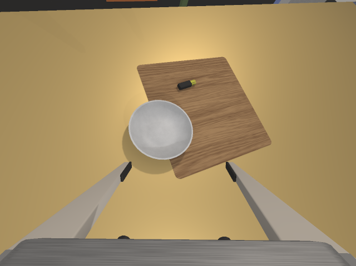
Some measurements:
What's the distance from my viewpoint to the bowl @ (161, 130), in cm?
It's about 36.0cm away.
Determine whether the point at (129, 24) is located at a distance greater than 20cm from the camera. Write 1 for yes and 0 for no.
1
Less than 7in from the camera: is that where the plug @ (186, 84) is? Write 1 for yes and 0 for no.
0
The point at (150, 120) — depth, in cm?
I'd say 36.2cm.
